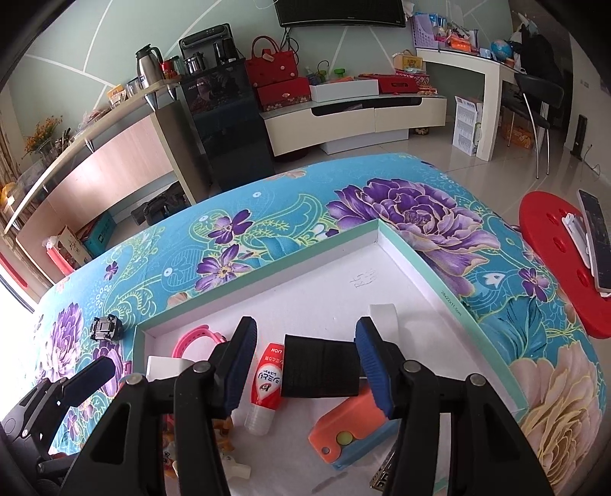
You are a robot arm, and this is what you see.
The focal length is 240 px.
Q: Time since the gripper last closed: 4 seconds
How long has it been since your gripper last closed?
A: It has been 4 seconds since my gripper last closed.
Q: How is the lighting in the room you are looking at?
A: Bright and fairly even
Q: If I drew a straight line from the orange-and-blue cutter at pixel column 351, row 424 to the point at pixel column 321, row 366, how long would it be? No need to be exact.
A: Around 2 in, point to point.
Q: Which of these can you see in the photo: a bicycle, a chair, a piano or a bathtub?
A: Chair
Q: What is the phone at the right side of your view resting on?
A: The phone is resting on a red stool.
